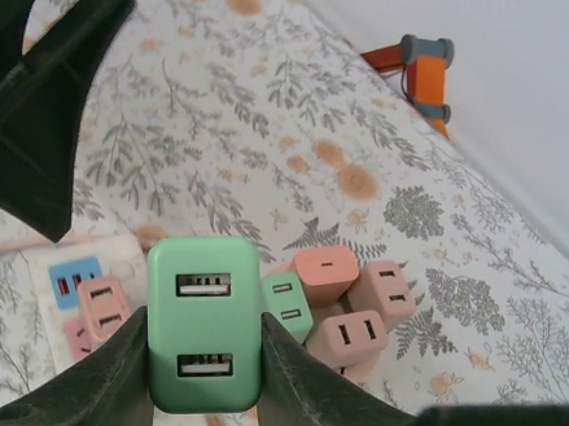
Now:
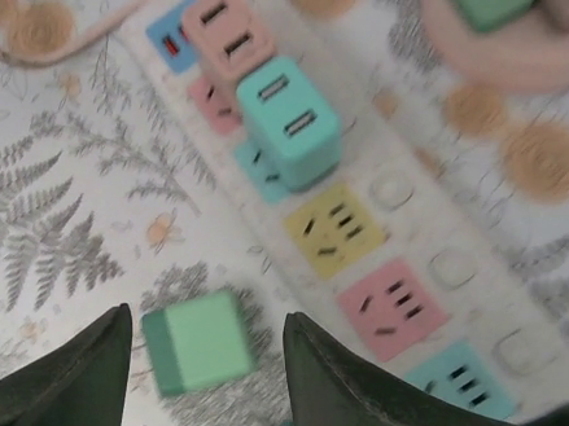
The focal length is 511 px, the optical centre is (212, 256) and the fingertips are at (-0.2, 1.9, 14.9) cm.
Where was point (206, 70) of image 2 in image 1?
[82, 315]
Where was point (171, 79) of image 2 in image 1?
[55, 311]
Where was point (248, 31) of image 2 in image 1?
[118, 314]
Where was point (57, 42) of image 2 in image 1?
out of view
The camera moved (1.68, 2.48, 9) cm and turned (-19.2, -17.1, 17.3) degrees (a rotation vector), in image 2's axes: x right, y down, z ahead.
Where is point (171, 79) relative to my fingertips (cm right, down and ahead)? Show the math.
Same point in image 1: (55, 311)
Lens distortion: small
Without the rotation = (55, 311) rotated by (19.2, 17.1, -17.3) degrees = (207, 161)
Disparity in y = 161 - 79 = 82 px
Pixels from centre = 161 - 256 = -95 px
Depth = (focal length * move down - pixels from centre * move ahead) / disparity = (511 * 2.48 - (-95) * 9) / 82 = (1267.28 - (-855)) / 82 = 2122.28 / 82 = 25.9 cm
Right of the camera = (x - centre x) * depth / focal length = (171 - 212) * 25.9 / 511 = -2.1 cm
Down from the camera = (y - centre y) * depth / focal length = (79 - 256) * 25.9 / 511 = -9.0 cm
From the fingertips = (right, down, depth) - fingertips = (-2.1, -9.0, 25.9) - (-0.2, 1.9, 14.9) = (-1.9, -10.9, 11.0) cm
If I closed now, would that point be between the fingertips? no
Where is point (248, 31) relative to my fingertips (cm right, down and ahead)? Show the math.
Same point in image 1: (118, 314)
Lens distortion: small
Without the rotation = (118, 314) rotated by (19.2, 17.1, -17.3) degrees = (266, 145)
Disparity in y = 145 - 31 = 114 px
Pixels from centre = 145 - 256 = -111 px
Depth = (focal length * move down - pixels from centre * move ahead) / disparity = (511 * 2.48 - (-111) * 9) / 114 = (1267.28 - (-999)) / 114 = 2266.28 / 114 = 19.9 cm
Right of the camera = (x - centre x) * depth / focal length = (248 - 212) * 19.9 / 511 = 1.4 cm
Down from the camera = (y - centre y) * depth / focal length = (31 - 256) * 19.9 / 511 = -8.8 cm
From the fingertips = (right, down, depth) - fingertips = (1.4, -8.8, 19.9) - (-0.2, 1.9, 14.9) = (1.6, -10.7, 5.0) cm
If I closed now, would that point be between the fingertips? no
